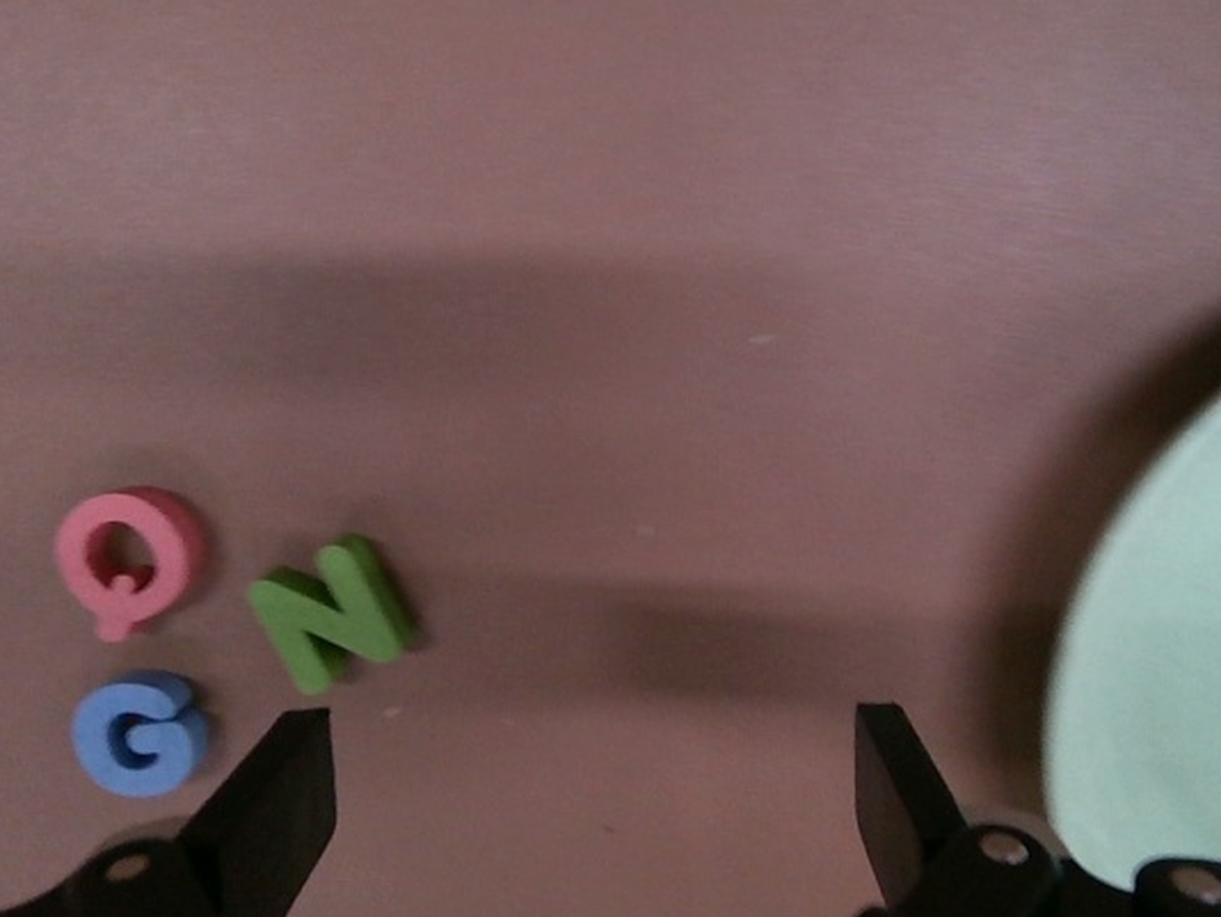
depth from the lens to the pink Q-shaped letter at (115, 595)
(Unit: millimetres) 214 millimetres
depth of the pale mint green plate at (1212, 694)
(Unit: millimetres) 202 millimetres
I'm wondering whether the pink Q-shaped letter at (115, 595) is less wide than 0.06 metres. yes
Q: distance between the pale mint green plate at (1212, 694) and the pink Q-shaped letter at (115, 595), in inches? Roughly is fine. 10 inches
